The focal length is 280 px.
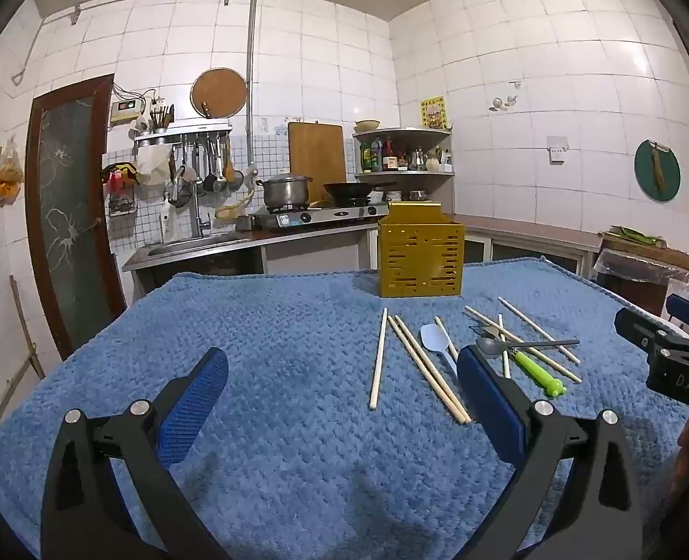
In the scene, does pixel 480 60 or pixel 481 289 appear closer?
pixel 481 289

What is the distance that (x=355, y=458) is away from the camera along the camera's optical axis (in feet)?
0.60

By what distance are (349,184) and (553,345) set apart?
1.46 metres

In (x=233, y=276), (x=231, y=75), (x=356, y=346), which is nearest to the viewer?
(x=356, y=346)

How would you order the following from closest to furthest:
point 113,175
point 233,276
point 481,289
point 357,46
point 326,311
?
point 326,311 → point 481,289 → point 233,276 → point 113,175 → point 357,46

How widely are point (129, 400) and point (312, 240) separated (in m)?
1.19

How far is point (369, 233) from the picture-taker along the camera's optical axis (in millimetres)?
1493

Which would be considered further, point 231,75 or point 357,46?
point 357,46

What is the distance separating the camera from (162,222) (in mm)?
1302

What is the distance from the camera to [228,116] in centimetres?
139.4

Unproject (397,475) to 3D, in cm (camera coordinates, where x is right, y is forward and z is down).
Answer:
(3.9, 16.3, 14.3)

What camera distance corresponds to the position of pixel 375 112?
2.02 meters

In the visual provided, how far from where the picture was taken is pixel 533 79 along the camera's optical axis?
1.11 m

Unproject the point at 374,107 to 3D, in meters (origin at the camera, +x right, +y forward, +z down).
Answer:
(0.256, 1.996, -1.437)

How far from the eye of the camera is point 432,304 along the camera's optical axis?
0.45 metres

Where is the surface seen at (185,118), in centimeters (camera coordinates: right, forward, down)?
(-95.3, 125.6, -96.2)

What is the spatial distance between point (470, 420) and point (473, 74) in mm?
2216

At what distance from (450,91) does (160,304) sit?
2.26 meters

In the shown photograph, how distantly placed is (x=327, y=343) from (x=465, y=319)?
0.21m

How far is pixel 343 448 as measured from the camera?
0.19 meters

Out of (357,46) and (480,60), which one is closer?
(480,60)

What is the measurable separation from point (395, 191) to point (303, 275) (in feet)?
5.54

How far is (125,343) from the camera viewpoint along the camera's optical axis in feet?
1.05
